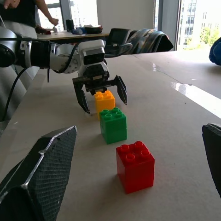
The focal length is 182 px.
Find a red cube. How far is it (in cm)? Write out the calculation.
Pixel: (135, 165)
Edge pixels: (128, 144), (143, 189)
Size in pixels = √((143 - 128)² + (189 - 144)²) = 47 px
True size ≈ 4.8 cm
Distance from the camera = focal length · true size / size in pixels = 182 · 4.8 / 47 = 18.6 cm
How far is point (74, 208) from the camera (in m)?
0.17
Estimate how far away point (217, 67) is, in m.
0.59
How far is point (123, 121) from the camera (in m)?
0.25
